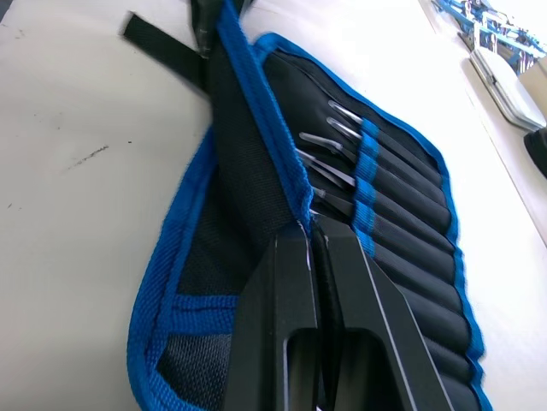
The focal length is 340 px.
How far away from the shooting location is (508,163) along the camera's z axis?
0.325m

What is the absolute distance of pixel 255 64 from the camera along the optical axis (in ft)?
0.438

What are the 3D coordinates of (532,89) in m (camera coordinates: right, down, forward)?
(0.319, -0.141, 0.411)

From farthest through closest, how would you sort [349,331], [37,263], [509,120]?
1. [509,120]
2. [37,263]
3. [349,331]

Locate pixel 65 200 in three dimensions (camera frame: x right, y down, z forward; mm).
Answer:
(-69, -1, 111)

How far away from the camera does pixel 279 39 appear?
8.35 inches

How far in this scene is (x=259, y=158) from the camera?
0.118m

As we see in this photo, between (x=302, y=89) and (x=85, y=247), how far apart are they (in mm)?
138

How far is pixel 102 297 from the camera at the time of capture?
9.9 cm

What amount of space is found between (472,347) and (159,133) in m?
0.188

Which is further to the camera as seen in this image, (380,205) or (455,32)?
(455,32)

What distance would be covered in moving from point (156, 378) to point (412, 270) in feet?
0.439

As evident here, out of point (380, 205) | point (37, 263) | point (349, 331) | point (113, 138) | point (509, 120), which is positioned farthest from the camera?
point (509, 120)

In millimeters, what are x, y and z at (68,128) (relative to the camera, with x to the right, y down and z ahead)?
(-77, -28, 125)

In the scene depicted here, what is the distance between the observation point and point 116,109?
0.454 feet

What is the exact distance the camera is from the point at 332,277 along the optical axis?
66mm

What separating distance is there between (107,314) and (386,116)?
21.4 centimetres

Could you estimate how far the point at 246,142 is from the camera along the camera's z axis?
0.123 m

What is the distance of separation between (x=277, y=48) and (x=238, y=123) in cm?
10.1

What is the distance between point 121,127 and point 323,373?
11.8 cm

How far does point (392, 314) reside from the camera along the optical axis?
62 millimetres

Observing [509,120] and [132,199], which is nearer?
[132,199]

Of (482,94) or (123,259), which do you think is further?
(482,94)
